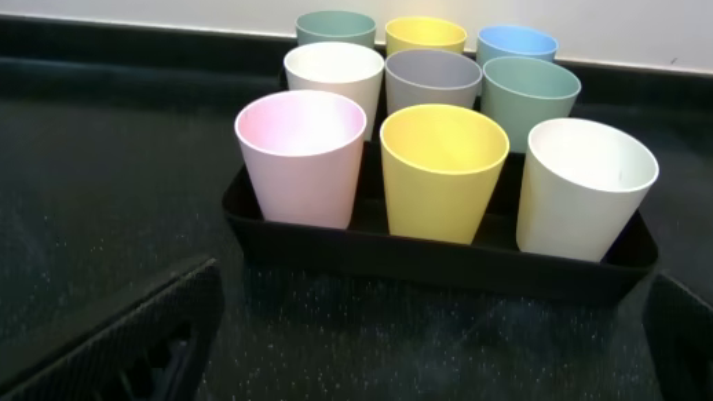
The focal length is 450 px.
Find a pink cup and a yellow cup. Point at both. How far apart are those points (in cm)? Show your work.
Pink cup: at (299, 127), depth: about 29.5 cm
Yellow cup: at (445, 144), depth: about 29.8 cm
Difference in the image plane: about 9.7 cm
Depth difference = 29.8 - 29.5 = 0.3 cm
Total distance = sqrt(difference in the image plane^2 + depth difference^2) = sqrt(9.7^2 + 0.3^2) = 9.7 cm
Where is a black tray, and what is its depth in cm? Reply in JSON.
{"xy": [485, 265], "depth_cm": 25.4}
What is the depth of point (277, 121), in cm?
28.6
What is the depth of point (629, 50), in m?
0.47
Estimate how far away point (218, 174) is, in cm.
35.1
